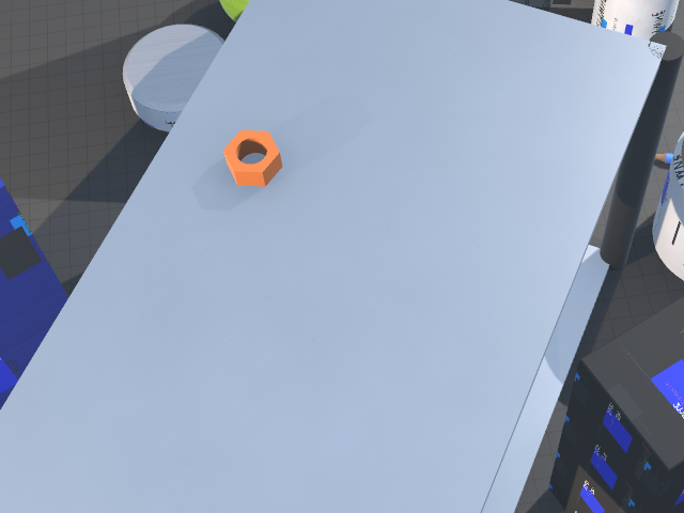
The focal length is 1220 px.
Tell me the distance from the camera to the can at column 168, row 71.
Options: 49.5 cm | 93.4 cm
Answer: 93.4 cm
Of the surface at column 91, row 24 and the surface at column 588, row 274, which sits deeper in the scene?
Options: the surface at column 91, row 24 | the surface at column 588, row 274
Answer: the surface at column 91, row 24
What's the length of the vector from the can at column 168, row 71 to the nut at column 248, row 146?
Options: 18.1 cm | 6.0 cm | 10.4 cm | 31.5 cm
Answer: 31.5 cm
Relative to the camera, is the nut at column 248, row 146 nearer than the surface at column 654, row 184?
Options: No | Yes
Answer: Yes
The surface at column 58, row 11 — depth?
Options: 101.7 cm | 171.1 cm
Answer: 101.7 cm
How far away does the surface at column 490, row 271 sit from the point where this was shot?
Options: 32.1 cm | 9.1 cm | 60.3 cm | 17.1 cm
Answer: 60.3 cm
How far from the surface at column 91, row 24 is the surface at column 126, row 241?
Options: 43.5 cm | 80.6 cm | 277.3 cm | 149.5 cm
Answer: 43.5 cm
